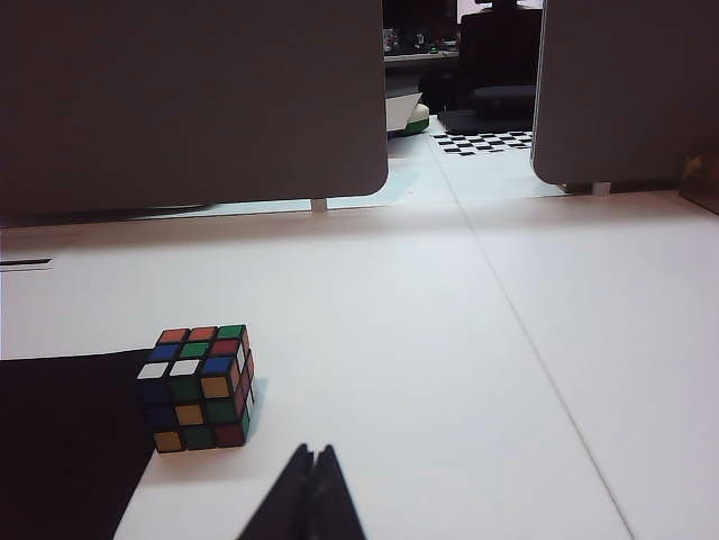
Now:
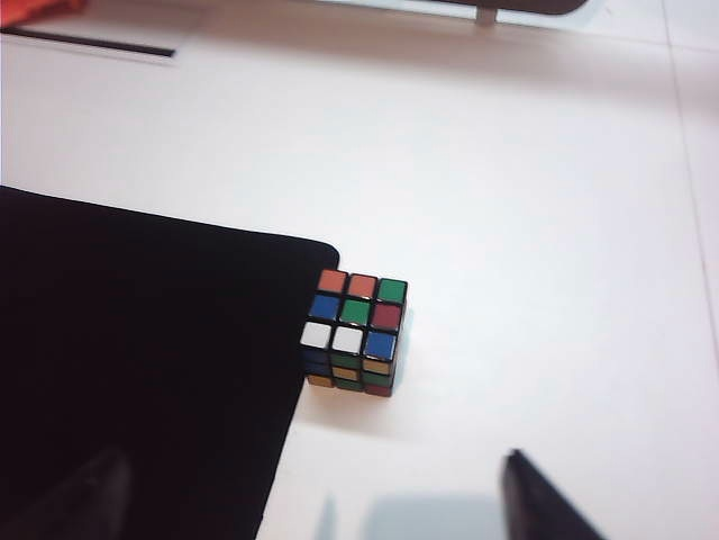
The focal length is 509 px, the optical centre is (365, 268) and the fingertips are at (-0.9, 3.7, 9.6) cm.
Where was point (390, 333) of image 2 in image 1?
[228, 356]
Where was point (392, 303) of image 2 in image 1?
[231, 338]
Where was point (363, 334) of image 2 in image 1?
[200, 361]
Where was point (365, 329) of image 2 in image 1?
[203, 357]
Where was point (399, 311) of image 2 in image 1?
[237, 342]
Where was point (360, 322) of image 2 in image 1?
[198, 354]
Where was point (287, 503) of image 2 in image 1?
out of view
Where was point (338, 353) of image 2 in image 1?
[176, 380]
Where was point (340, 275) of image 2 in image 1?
[181, 330]
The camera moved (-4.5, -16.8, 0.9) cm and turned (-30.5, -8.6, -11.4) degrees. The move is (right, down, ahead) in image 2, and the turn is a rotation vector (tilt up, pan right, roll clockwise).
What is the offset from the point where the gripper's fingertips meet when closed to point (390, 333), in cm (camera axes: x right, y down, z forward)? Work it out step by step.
In image 1: (228, 356)
Lens distortion: small
With the camera's turn undone = (228, 356) rotated by (30.5, 8.6, 11.4) degrees = (316, 55)
Parallax in y = 55 − 333 = -278 px
Pixels from centre = 55 − 268 = -213 px
Depth = (focal length × move down − pixels from centre × move ahead) / parallax = (509 × (-16.8) − (-213) × 0.9) / (-278) = (-8551.2 − (-191.7)) / (-278) = -8359.5 / (-278) = 30.1 cm
Right of the camera = (x − centre x) × depth / focal length = (390 − 365) × 30.1 / 509 = 1.5 cm
Down from the camera = (y − centre y) × depth / focal length = (333 − 268) × 30.1 / 509 = 3.8 cm
Offset = (right, down, depth) − fingertips = (1.5, 3.8, 30.1) − (-0.9, 3.7, 9.6) = (2.4, 0.1, 20.5) cm
Between the fingers? no
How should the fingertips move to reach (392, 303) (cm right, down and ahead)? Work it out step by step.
In image 1: (231, 338)
Lens distortion: small
With the camera's turn undone = (231, 338) rotated by (30.5, 8.6, 11.4) degrees = (320, 36)
Parallax in y = 36 − 303 = -267 px
Pixels from centre = 36 − 268 = -232 px
Depth = (focal length × move down − pixels from centre × move ahead) / parallax = (509 × (-16.8) − (-232) × 0.9) / (-267) = (-8551.2 − (-208.8)) / (-267) = -8342.4 / (-267) = 31.2 cm
Right of the camera = (x − centre x) × depth / focal length = (392 − 365) × 31.2 / 509 = 1.7 cm
Down from the camera = (y − centre y) × depth / focal length = (303 − 268) × 31.2 / 509 = 2.1 cm
Offset = (right, down, depth) − fingertips = (1.7, 2.1, 31.2) − (-0.9, 3.7, 9.6) = (2.6, -1.6, 21.6) cm
Between the fingers? no
